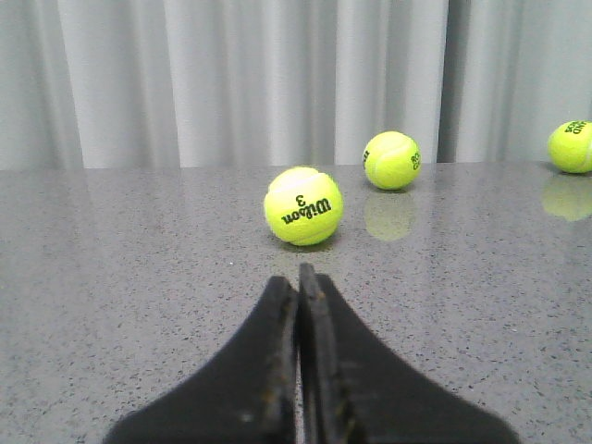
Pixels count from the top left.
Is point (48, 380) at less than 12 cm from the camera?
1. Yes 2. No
2
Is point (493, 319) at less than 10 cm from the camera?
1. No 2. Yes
1
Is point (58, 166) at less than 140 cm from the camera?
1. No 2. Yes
2
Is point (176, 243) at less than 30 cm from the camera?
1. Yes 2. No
2
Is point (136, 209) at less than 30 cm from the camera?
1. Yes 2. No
2
